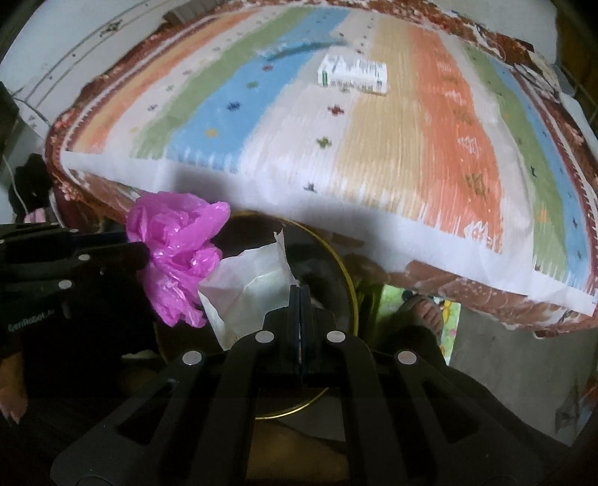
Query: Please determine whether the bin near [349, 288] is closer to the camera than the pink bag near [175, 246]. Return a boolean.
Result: false
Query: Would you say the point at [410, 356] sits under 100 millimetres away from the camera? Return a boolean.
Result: true
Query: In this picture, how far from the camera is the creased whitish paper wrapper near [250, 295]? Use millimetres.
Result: 139 millimetres
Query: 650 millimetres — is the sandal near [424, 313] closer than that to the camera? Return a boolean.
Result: true
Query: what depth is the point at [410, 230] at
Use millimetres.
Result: 212 millimetres
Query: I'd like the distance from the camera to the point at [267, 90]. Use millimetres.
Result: 287 millimetres
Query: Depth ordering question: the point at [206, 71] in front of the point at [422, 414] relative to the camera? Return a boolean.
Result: false
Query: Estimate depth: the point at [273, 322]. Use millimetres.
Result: 89 millimetres
